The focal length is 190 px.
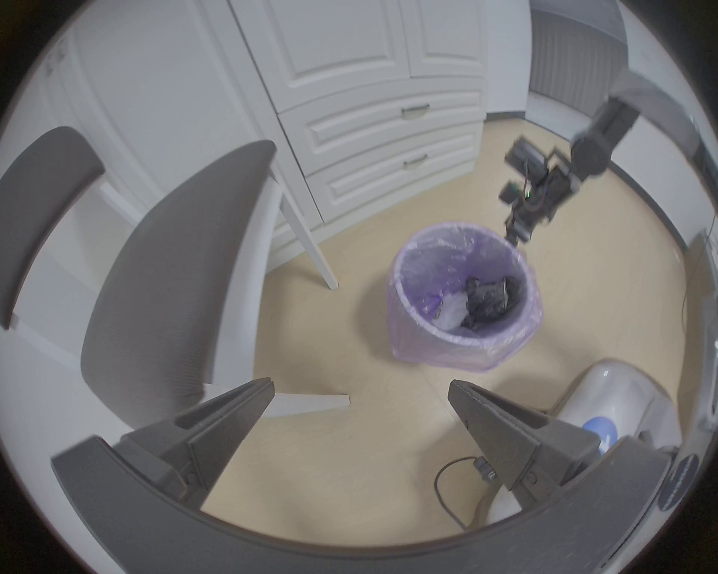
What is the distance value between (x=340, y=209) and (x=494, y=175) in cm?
80.4

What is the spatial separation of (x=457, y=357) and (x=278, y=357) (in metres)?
0.48

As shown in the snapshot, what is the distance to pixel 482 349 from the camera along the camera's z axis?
0.23 m

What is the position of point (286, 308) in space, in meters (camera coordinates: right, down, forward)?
(-0.232, 0.068, 0.608)

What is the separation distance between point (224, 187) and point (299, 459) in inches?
22.60

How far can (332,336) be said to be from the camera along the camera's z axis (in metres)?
0.53

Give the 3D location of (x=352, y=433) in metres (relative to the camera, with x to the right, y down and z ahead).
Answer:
(-0.011, 0.346, 0.394)

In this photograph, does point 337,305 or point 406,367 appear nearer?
point 406,367

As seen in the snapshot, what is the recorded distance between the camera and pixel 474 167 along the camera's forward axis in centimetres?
80.3

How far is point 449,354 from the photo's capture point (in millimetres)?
255

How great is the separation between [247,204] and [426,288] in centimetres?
33.1

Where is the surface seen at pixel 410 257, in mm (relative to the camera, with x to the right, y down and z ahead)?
(91, -53, 326)

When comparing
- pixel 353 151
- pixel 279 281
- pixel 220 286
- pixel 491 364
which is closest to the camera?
pixel 220 286

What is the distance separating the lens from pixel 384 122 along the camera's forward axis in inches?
18.04

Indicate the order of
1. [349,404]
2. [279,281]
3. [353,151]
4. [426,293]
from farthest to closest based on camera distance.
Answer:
[279,281], [353,151], [349,404], [426,293]

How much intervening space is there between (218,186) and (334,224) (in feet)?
1.77

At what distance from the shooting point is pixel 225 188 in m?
0.16

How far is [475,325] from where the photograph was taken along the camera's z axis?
322 millimetres

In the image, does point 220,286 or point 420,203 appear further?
point 420,203

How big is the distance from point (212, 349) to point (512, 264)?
0.40 m

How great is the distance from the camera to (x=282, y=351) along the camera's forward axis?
0.54 metres

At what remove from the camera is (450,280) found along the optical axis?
37.2 cm

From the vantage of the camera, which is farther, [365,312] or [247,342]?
[365,312]
